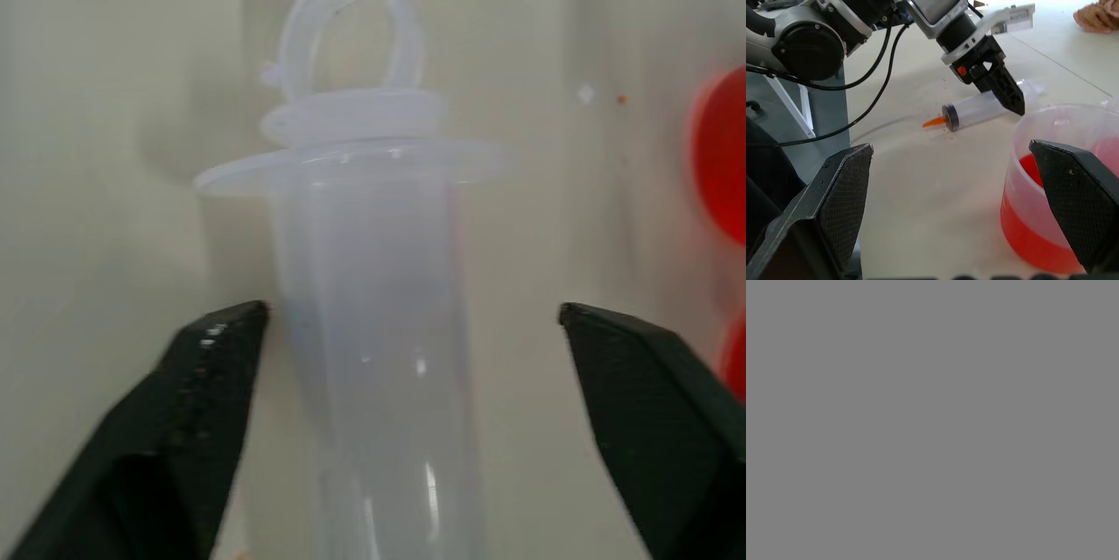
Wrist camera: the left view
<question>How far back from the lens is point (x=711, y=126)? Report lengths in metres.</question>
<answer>0.147 metres</answer>
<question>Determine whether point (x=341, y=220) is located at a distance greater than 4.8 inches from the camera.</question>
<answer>No</answer>
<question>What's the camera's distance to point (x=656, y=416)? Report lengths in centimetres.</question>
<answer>6.8 centimetres</answer>
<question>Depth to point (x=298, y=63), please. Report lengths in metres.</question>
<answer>0.096 metres</answer>
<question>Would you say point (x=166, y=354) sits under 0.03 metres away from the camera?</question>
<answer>No</answer>
